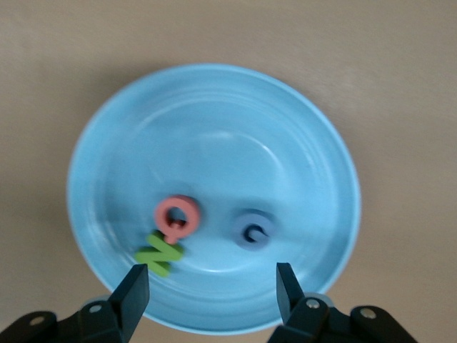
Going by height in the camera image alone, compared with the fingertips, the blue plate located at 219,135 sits higher.
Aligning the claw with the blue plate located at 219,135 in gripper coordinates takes 4 mm right and 82 mm up.
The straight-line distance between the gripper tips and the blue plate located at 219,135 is 90 mm.
